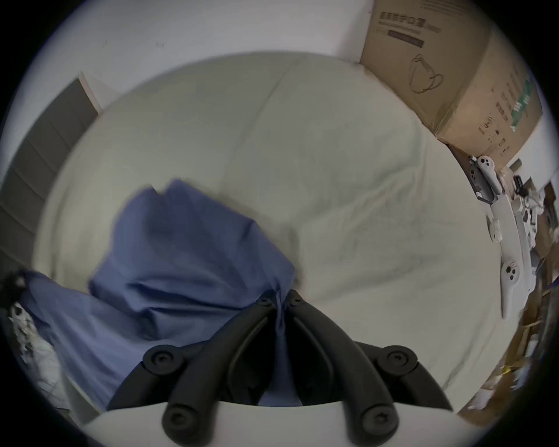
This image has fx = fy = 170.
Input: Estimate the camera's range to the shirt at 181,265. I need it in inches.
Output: 4.6 in
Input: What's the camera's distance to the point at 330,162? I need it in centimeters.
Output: 17.0 cm
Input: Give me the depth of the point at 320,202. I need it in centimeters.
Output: 15.1 cm
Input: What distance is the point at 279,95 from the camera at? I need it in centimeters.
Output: 23.2 cm
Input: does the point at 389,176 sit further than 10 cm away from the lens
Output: Yes
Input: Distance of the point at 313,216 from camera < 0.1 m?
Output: No
